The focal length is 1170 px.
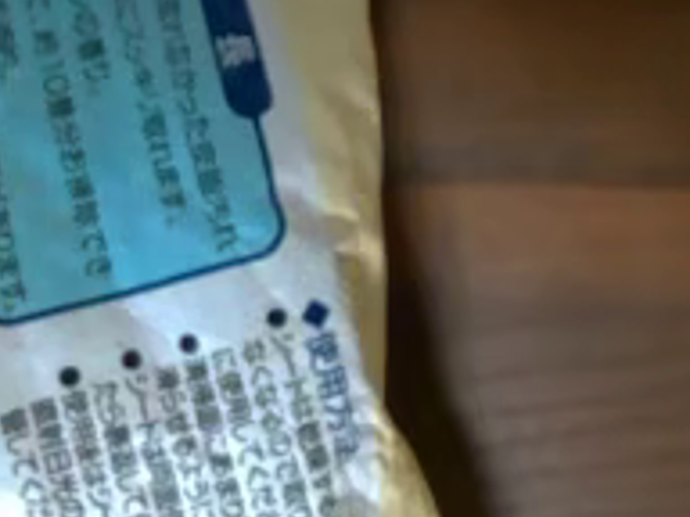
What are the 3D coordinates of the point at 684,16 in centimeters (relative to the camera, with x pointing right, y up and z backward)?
(4.5, 3.2, -15.2)

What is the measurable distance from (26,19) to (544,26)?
0.220 ft

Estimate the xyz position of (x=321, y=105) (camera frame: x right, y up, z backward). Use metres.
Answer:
(-0.003, 0.018, -0.132)

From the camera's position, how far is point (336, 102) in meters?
0.132

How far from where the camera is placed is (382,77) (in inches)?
6.08

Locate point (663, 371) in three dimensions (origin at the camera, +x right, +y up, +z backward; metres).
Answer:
(0.044, -0.015, -0.165)

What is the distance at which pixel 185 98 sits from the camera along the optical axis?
128mm

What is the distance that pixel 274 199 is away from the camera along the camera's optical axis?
0.428 ft

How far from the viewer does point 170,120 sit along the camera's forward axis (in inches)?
5.04

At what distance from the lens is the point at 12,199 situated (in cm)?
12.7

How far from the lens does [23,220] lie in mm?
127

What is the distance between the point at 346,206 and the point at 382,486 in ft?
0.105

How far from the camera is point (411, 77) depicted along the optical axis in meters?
0.154

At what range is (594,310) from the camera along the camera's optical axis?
0.533 ft
